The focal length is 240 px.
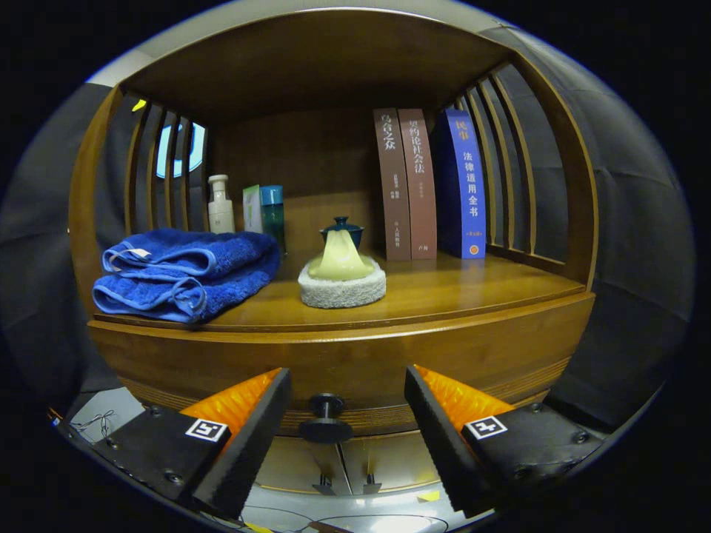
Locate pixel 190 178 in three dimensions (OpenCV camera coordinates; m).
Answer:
(-0.366, -0.232, 0.419)

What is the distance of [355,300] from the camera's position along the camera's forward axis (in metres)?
0.193

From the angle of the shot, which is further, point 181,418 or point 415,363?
point 415,363

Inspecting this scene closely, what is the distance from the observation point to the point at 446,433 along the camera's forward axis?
6.4cm

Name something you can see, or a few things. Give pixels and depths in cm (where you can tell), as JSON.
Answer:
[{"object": "dark teal lidded cup", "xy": [342, 226]}, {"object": "folded blue towel", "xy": [187, 270], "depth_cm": 17.4}, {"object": "dark round knob", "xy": [326, 418]}]

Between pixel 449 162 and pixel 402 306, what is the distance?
0.284 metres

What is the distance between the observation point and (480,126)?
329mm

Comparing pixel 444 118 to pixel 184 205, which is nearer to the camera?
pixel 444 118

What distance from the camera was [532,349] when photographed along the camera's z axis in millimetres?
150

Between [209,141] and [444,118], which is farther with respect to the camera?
[209,141]

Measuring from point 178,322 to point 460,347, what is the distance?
0.697ft

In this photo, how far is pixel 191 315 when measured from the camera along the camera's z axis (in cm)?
14.9

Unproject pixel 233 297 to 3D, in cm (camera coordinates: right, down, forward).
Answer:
(-11.0, 3.1, 19.9)

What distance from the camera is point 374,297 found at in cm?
19.9

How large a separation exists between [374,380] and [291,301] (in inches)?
4.40

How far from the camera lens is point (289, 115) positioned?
45.1 centimetres

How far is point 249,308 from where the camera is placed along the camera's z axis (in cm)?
19.6

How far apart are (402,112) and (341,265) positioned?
0.297 meters
